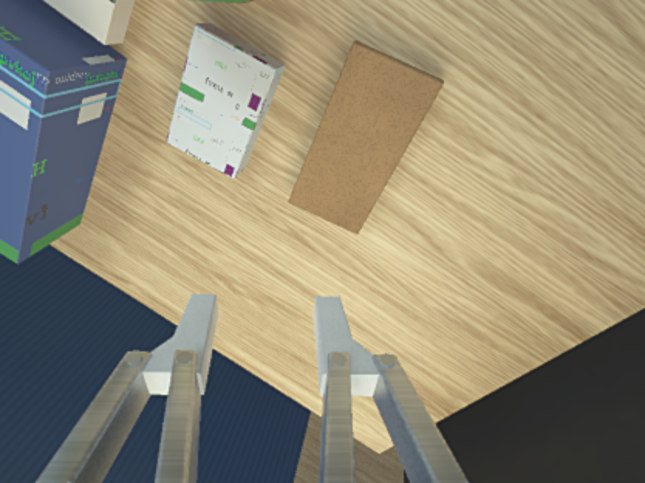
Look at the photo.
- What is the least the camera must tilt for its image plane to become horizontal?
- 32 deg
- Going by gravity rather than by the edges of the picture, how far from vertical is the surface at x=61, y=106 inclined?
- 0 deg
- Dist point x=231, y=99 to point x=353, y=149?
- 8.2 cm
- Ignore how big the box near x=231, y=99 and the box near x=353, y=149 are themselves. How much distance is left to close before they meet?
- 3.4 cm
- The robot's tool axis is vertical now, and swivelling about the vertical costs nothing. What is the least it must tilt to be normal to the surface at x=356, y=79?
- 0 deg
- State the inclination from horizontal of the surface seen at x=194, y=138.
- 0 deg
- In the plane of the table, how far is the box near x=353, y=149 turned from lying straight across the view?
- 67 deg
